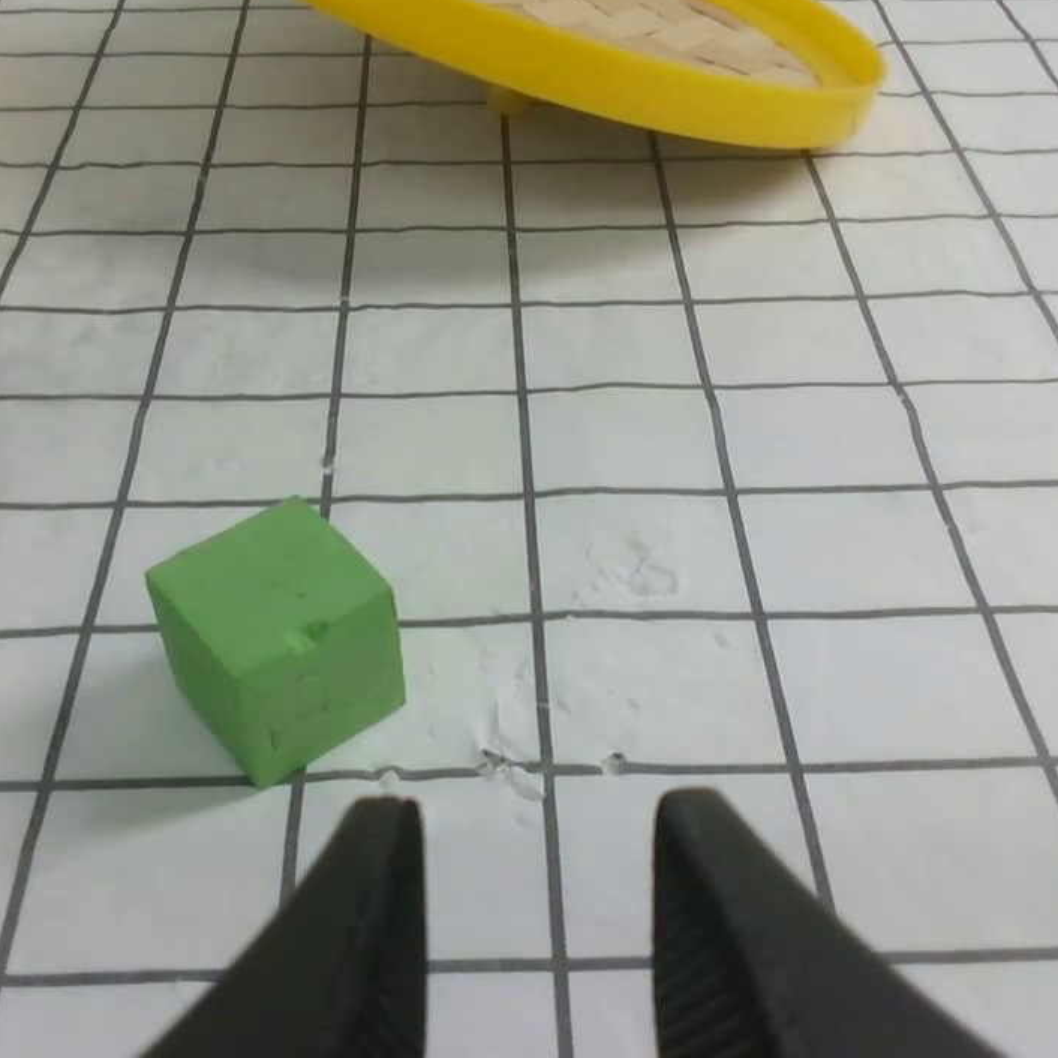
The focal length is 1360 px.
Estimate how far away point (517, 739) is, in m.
0.273
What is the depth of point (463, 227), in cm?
41.9
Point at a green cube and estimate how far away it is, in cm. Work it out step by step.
Position in the image: (274, 603)
Edge pixels: (221, 534), (347, 740)
Size in the image = √((347 - 221)² + (740 - 534)²) = 241 px
Actual size ≈ 4.8 cm
Distance from the camera = focal length × actual size / size in the image = 1360 × 4.8 / 241 = 27.1 cm
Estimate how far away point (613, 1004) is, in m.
0.233
